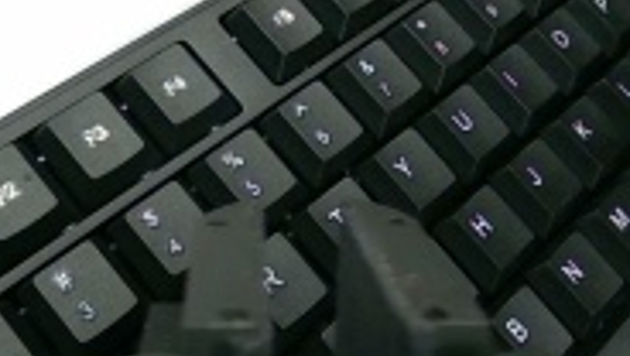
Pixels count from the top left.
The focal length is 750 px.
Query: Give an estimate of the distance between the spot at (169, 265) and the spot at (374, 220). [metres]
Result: 0.044 metres
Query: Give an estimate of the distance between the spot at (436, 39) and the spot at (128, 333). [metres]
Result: 0.092 metres
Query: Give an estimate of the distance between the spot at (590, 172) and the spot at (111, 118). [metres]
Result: 0.102 metres
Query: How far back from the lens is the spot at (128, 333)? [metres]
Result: 0.122 metres
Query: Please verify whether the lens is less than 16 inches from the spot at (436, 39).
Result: yes
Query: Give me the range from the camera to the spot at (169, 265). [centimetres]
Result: 12.6 centimetres
